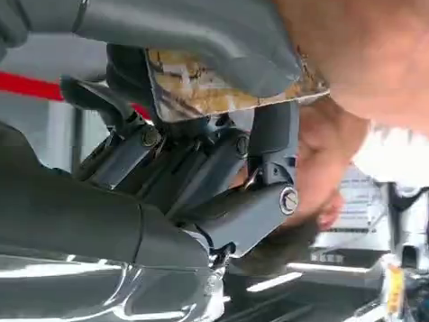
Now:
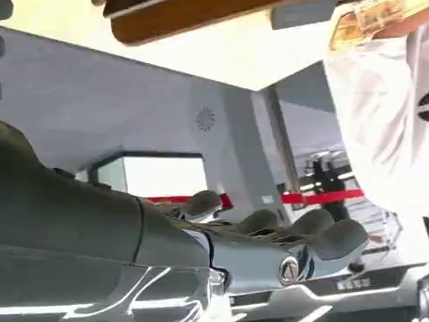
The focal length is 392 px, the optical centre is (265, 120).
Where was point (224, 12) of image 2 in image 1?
out of view
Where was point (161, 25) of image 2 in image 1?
out of view
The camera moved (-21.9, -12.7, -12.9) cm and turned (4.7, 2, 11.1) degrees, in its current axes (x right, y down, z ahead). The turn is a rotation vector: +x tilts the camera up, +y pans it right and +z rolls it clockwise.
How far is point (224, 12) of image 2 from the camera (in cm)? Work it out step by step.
In image 1: out of view, so can't triangulate
Depth by eye ≈ 16.1 cm
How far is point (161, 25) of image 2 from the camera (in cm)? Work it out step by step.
In image 1: out of view, so can't triangulate
Depth by eye ≈ 16.6 cm
